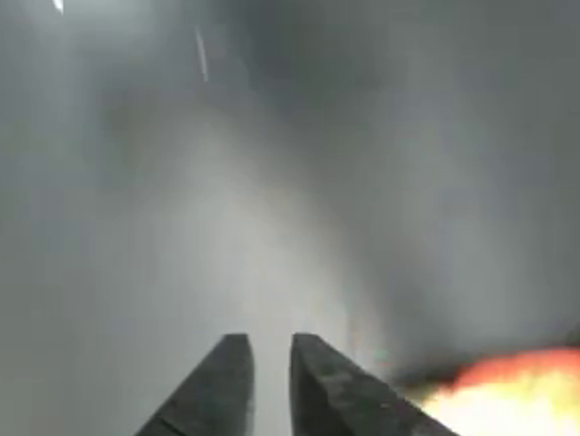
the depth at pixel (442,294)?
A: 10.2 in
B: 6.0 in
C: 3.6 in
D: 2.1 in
A
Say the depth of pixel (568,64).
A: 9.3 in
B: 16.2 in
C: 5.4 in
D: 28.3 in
A
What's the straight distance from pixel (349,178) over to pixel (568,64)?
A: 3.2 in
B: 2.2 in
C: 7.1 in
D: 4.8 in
A
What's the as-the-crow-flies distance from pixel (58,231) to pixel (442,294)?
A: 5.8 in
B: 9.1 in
A
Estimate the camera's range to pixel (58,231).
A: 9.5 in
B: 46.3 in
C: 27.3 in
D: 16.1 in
A
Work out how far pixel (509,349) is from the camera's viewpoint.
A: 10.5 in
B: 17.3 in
A
